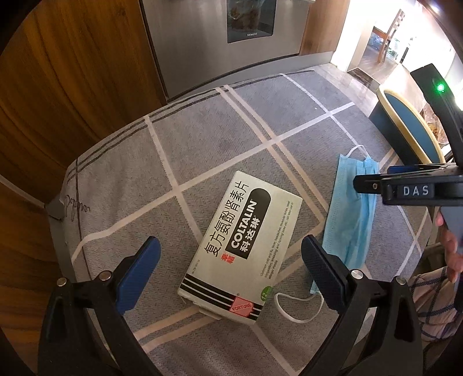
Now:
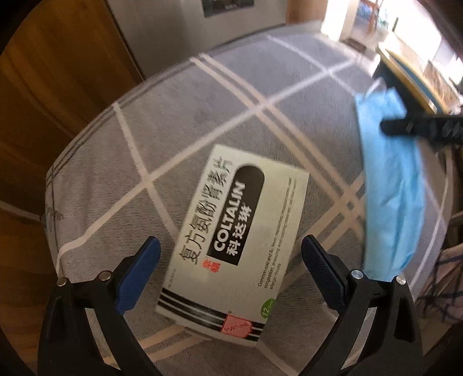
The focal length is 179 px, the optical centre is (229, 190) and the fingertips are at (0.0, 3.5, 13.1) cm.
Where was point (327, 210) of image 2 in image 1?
[313, 227]
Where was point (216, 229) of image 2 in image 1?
[233, 232]
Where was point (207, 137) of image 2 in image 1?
[229, 162]
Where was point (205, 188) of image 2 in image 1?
[228, 202]
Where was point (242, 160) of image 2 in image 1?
[255, 185]
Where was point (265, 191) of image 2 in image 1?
[270, 209]
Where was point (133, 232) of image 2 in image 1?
[161, 230]
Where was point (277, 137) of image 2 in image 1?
[281, 169]
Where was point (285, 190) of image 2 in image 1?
[284, 209]
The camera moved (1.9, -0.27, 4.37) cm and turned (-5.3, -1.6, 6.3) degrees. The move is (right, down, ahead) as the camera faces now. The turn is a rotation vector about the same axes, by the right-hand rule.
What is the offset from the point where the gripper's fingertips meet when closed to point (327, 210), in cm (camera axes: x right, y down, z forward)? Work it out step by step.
In image 1: (313, 227)
Lens distortion: too large to triangulate
Depth ≈ 12.2 cm
Right of the camera ≈ 7.5 cm
Down from the camera ≈ 1.6 cm
From the fingertips = (right, down, depth) − fingertips = (7.5, 1.6, 12.2) − (0.0, 3.5, 13.1) = (7.5, -1.9, -0.9) cm
Would the fingertips close on that exact spot? no
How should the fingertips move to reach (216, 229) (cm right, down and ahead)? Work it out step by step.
In image 1: (233, 232)
Lens distortion: small
Without the rotation = (233, 232) rotated by (5.3, 1.6, -6.3) degrees = (242, 214)
Parallax in x = 242 − 216 = 26 px
Pixels from centre = 242 − 229 = 13 px
Depth = (focal length × move right − pixels from centre × move ahead) / parallax = (179 × 1.9 − 13 × 4.37) / 26 = (340.1 − 56.81) / 26 = 283.29 / 26 = 10.9 cm
Right of the camera = (x − centre x) × depth / focal length = (216 − 229) × 10.9 / 179 = -0.8 cm
Down from the camera = (y − centre y) × depth / focal length = (229 − 190) × 10.9 / 179 = 2.4 cm
From the fingertips = (right, down, depth) − fingertips = (-0.8, 2.4, 10.9) − (0.0, 3.5, 13.1) = (-0.8, -1.1, -2.2) cm
Would the fingertips close on that exact spot? maybe
